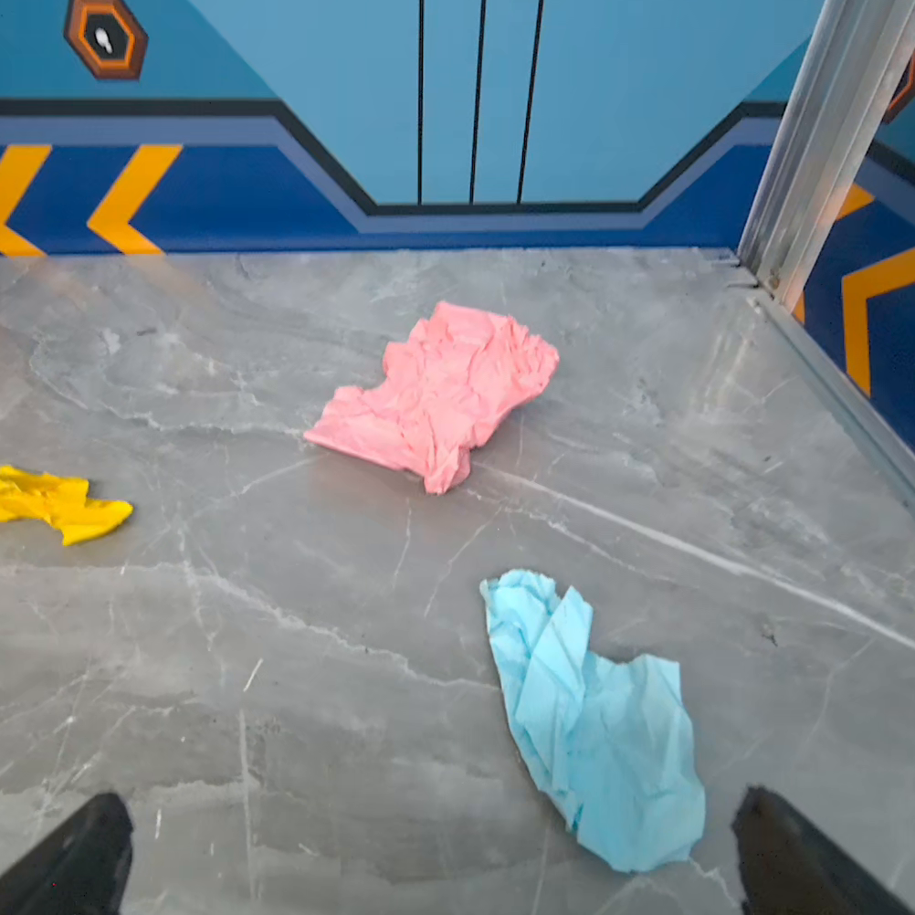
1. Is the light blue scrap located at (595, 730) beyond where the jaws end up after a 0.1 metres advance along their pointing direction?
No
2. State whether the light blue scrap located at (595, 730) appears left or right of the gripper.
Should be right.
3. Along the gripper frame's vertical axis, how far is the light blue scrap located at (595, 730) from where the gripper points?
Go 0.065 metres down.
